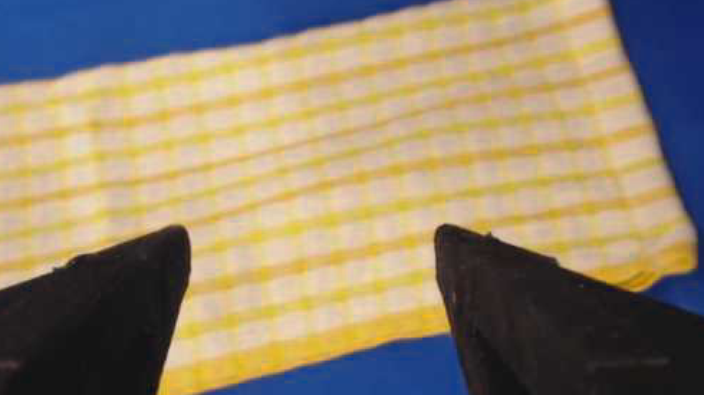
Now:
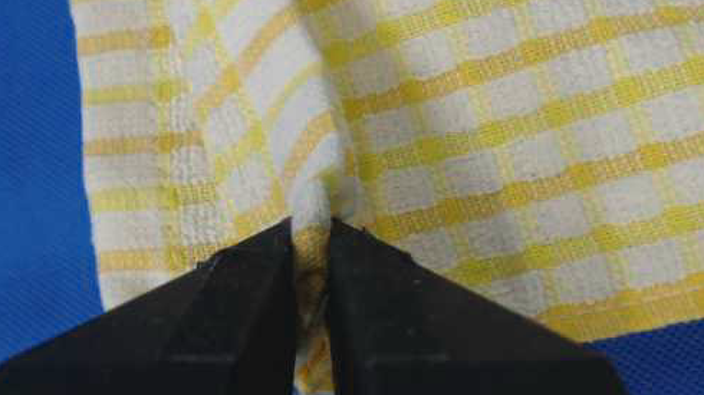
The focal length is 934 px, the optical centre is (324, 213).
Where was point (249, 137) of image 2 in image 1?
out of view
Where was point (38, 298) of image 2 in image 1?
out of view
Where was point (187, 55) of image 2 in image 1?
out of view
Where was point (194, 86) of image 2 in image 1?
out of view
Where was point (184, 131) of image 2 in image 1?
out of view
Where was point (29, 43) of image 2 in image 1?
out of view
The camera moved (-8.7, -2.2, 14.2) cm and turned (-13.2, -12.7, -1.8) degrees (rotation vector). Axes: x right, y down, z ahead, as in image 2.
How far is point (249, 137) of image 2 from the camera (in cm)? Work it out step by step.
In image 1: out of view, so can't triangulate
Estimated depth ≈ 19.8 cm
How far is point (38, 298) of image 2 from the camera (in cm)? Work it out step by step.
In image 1: out of view, so can't triangulate
Estimated depth ≈ 22.1 cm
